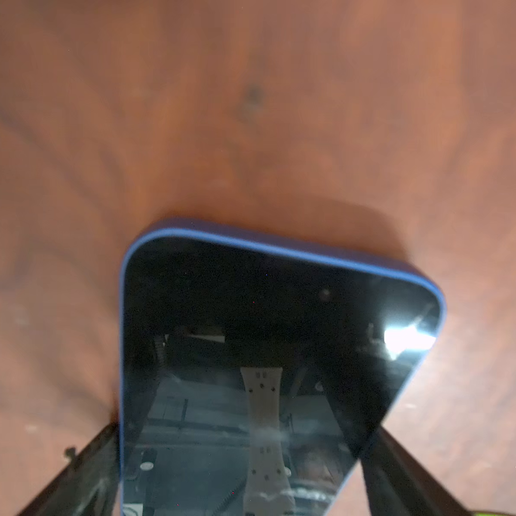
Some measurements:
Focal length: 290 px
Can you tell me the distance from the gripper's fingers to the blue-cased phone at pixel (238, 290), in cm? 5.6
